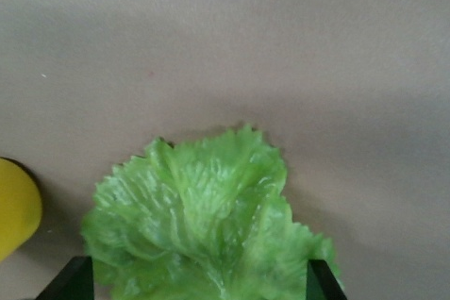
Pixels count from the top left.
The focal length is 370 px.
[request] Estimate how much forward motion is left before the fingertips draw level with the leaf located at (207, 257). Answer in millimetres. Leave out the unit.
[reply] 6
